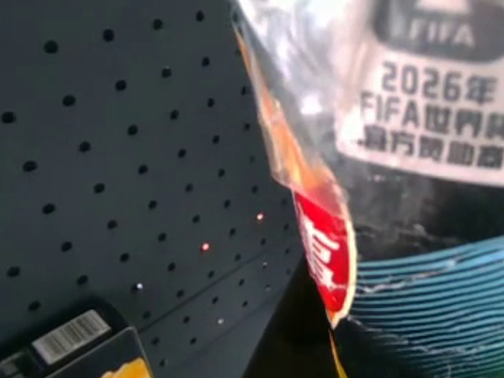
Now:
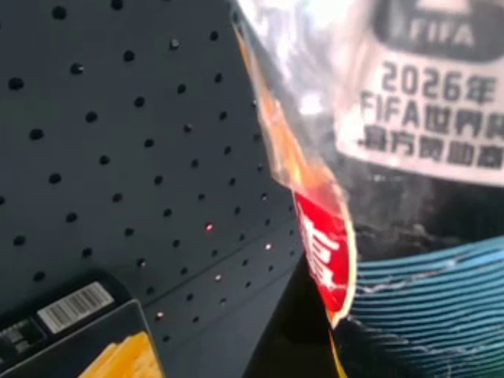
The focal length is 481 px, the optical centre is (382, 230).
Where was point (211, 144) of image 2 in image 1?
[205, 168]
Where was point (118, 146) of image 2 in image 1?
[112, 173]
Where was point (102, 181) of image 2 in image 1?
[96, 208]
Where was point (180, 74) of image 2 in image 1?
[172, 101]
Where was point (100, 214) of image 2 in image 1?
[94, 240]
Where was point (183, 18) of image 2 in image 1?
[174, 45]
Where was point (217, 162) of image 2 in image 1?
[211, 185]
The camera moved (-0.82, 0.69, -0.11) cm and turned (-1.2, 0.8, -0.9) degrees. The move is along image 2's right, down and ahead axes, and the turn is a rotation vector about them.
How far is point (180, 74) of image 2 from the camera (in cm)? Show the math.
In image 1: (172, 101)
Lens distortion: small
Without the rotation = (172, 101) rotated by (1.2, -0.8, 0.9) degrees = (165, 86)
Parallax in x = 165 - 180 = -15 px
Pixels from centre = 165 - 382 = -217 px
Depth = (focal length * move right - pixels from centre * move ahead) / parallax = (481 * (-0.82) - (-217) * (-0.11)) / (-15) = (-394.42 - 23.87) / (-15) = -418.29 / (-15) = 27.9 cm
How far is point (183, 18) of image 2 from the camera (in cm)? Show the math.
In image 1: (174, 45)
Lens distortion: small
Without the rotation = (174, 45) rotated by (1.2, -0.8, 0.9) degrees = (167, 29)
Parallax in x = 167 - 183 = -16 px
Pixels from centre = 167 - 382 = -215 px
Depth = (focal length * move right - pixels from centre * move ahead) / parallax = (481 * (-0.82) - (-215) * (-0.11)) / (-16) = (-394.42 - 23.65) / (-16) = -418.07 / (-16) = 26.1 cm
